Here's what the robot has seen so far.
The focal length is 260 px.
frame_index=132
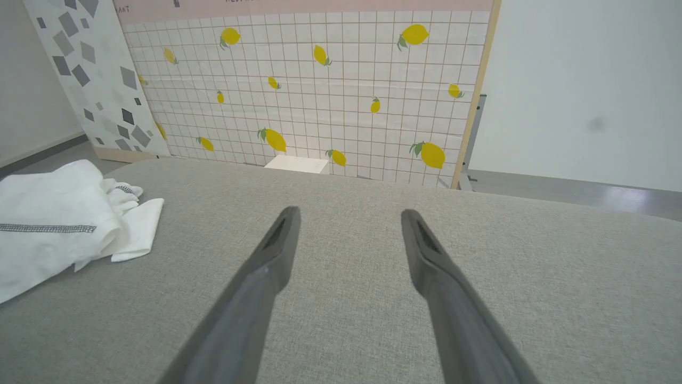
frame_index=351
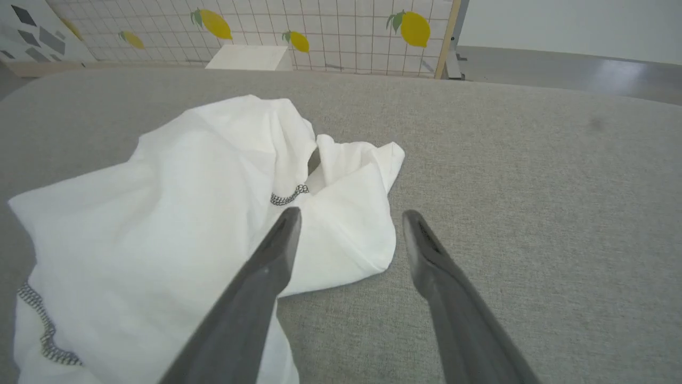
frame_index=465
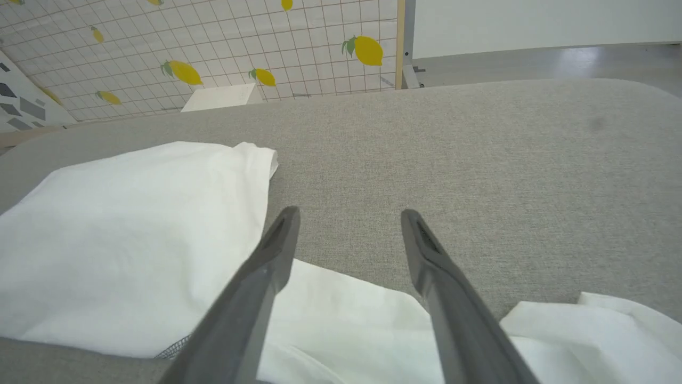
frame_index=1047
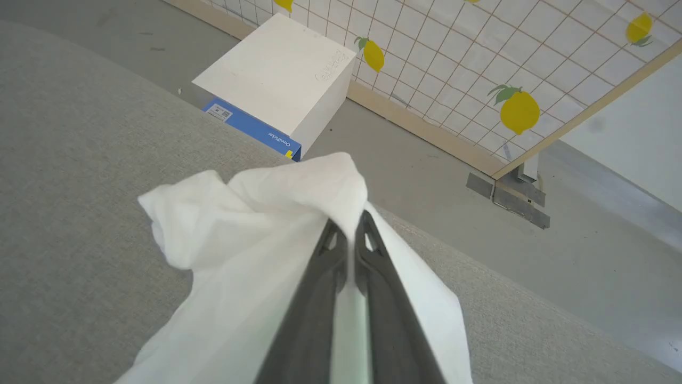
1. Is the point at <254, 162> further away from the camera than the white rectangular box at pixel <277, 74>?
nope
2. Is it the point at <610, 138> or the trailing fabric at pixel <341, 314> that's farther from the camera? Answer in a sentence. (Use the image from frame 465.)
Depth comparison of the point at <610, 138> and the trailing fabric at pixel <341, 314>: the farther is the point at <610, 138>.
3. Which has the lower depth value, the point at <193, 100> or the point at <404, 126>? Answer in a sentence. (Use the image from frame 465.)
Between the point at <193, 100> and the point at <404, 126>, the one closer to the camera is the point at <404, 126>.
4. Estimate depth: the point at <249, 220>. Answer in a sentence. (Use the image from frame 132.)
The point at <249, 220> lies at roughly 35.0 cm from the camera.
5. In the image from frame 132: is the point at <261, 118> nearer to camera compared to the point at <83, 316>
nope
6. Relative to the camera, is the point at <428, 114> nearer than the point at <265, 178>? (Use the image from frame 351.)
nope
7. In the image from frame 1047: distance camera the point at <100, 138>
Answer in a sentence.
The depth of the point at <100, 138> is 19.6 cm.
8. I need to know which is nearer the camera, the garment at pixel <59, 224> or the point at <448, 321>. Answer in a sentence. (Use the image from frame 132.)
Between the garment at pixel <59, 224> and the point at <448, 321>, the one more in the foreground is the point at <448, 321>.
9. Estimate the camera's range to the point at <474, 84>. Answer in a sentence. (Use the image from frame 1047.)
The camera sees the point at <474, 84> at a depth of 54.9 cm.
